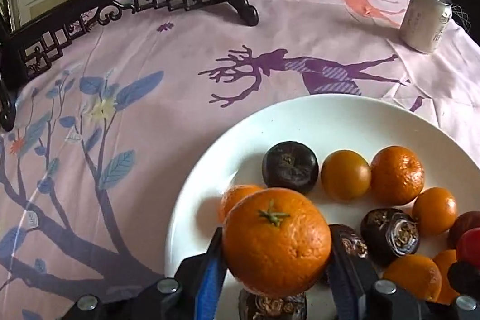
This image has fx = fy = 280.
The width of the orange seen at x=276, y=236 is 41 millimeters.
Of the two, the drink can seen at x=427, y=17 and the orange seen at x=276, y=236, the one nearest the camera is the orange.
